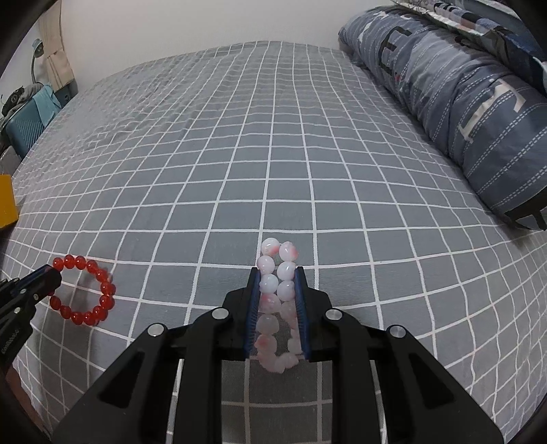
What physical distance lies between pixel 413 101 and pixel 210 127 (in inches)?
17.04

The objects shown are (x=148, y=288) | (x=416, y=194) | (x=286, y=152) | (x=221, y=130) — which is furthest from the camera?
(x=221, y=130)

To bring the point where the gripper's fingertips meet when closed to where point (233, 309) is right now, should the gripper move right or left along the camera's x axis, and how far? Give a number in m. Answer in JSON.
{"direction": "left", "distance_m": 0.019}

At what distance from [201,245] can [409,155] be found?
0.338 meters

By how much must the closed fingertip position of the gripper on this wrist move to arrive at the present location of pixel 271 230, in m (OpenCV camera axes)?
(-0.007, -0.030, 0.065)

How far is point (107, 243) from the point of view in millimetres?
176

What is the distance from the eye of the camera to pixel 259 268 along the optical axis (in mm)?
113

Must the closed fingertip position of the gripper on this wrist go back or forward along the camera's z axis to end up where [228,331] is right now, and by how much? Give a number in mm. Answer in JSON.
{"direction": "back", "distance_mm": 61}

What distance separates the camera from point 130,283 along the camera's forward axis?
0.500 ft

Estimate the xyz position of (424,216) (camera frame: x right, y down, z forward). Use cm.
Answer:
(17.0, -0.7, 20.4)

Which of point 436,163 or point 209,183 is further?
point 436,163

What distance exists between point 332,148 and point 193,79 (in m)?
0.513

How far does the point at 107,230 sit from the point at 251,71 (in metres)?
0.557

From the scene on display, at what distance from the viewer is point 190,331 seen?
6.1 cm

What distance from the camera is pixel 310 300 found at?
8.3cm

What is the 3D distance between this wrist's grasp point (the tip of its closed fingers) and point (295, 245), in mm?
59

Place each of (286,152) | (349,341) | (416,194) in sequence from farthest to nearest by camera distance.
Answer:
1. (286,152)
2. (416,194)
3. (349,341)

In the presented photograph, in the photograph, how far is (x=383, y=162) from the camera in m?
0.270

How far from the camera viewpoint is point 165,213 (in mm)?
205

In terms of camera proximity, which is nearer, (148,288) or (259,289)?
(259,289)

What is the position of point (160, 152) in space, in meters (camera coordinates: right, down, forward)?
(-0.187, -0.111, 0.284)

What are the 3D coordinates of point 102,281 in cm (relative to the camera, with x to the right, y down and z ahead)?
(-16.7, 5.6, 14.1)

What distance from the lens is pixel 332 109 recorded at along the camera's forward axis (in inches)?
14.80

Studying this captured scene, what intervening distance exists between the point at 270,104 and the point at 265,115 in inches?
2.31

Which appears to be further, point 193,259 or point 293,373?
point 193,259

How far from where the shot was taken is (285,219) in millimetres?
202

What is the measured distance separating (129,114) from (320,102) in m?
0.479
